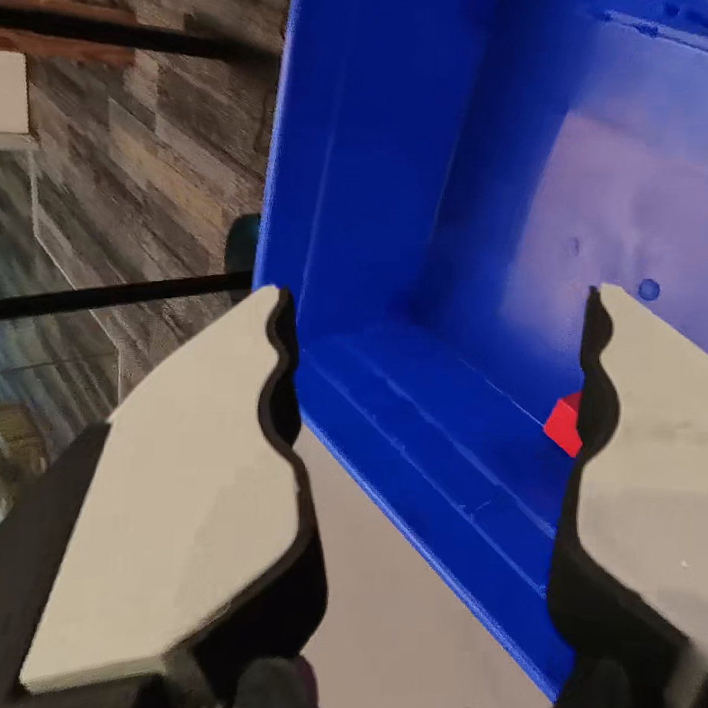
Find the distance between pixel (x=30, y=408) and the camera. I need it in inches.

203.2 inches

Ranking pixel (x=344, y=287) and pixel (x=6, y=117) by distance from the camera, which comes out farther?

Pixel (x=6, y=117)

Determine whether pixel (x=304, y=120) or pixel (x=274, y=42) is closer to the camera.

Pixel (x=304, y=120)

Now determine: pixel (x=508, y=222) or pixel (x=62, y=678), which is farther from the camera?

Pixel (x=508, y=222)

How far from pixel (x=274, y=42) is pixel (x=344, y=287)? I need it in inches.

62.1 inches

